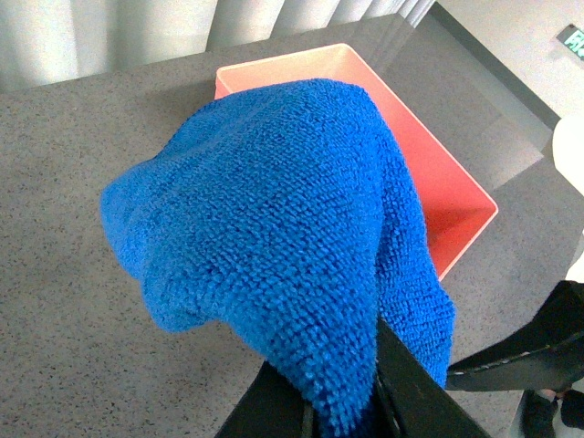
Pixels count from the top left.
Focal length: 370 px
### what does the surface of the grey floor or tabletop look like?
It's grey with a fine speckled texture.

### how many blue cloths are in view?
Just one

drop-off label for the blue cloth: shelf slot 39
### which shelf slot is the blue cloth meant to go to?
It should go to shelf slot 39.

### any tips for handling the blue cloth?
Pinch it firmly and lift it slowly, since it's soft and can drape or snag on the box edge.

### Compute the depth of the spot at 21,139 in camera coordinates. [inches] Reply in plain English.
The distance between the camera and the spot at 21,139 comes out to 15.6 in.

